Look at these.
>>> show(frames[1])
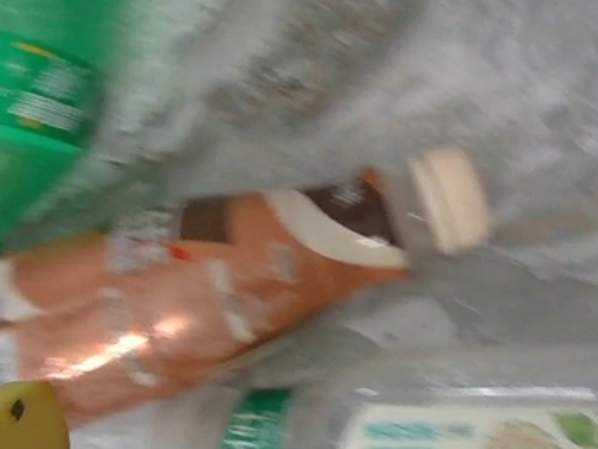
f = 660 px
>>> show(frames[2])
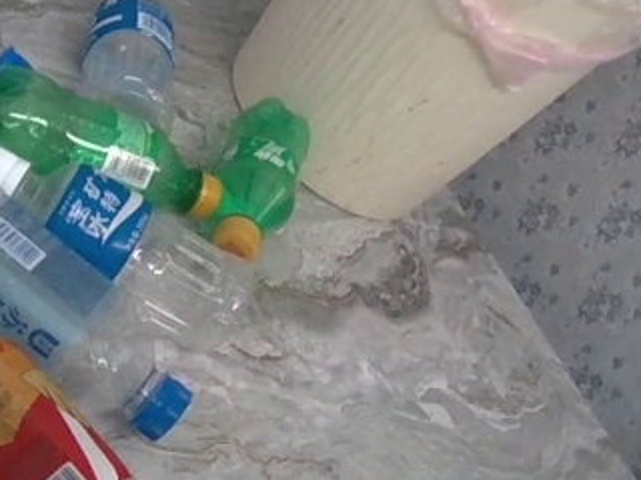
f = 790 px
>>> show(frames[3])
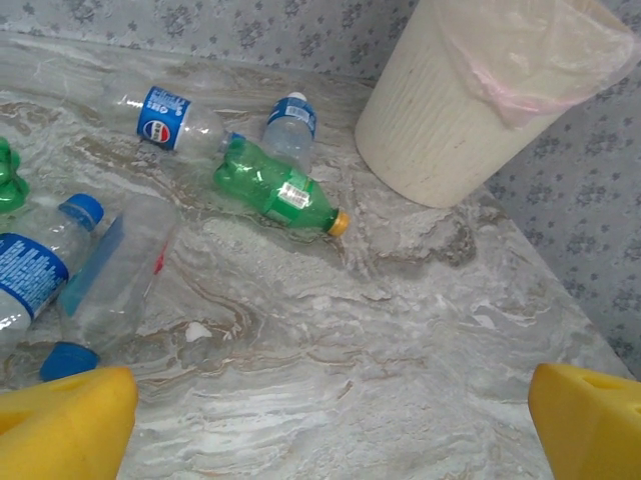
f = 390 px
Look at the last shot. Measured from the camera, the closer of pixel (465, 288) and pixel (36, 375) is pixel (36, 375).
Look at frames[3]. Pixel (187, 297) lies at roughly 360mm from the camera.
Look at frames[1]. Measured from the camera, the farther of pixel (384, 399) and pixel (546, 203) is pixel (546, 203).
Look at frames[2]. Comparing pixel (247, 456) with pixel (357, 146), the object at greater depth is pixel (357, 146).
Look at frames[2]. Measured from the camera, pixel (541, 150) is 873mm away.
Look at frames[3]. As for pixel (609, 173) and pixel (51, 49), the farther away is pixel (609, 173).
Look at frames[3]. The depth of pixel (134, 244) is 311mm.
